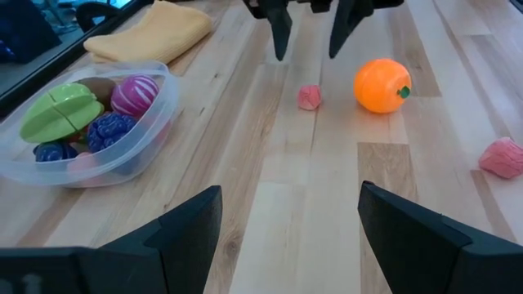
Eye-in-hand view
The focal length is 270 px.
**Question:** From the wrist camera's view, if the gripper slides right, is it moving toward or away from the orange toy fruit near (382,82)?
A. away from
B. toward
**Answer:** B. toward

**Question:** Which of left or right would make the claim 'the orange toy fruit near (382,82) isn't on the gripper's ___' a lie, judging by the camera view?
A. right
B. left
**Answer:** A. right

